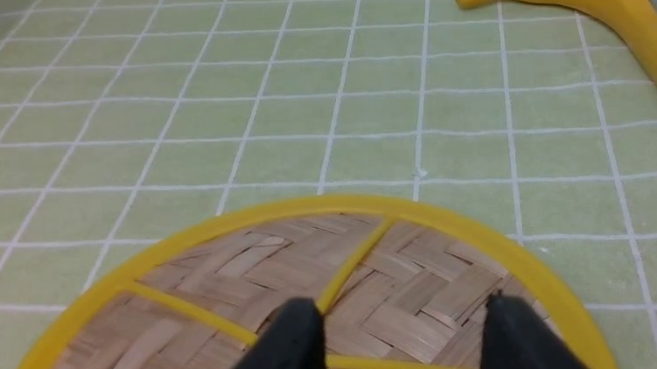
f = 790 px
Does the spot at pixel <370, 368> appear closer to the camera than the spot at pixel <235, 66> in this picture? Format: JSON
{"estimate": true}
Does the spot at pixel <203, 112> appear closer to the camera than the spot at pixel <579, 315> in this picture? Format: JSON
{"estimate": false}
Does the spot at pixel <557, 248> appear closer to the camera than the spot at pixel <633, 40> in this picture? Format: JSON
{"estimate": true}
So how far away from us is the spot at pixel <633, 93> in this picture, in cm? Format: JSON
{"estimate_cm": 38.0}
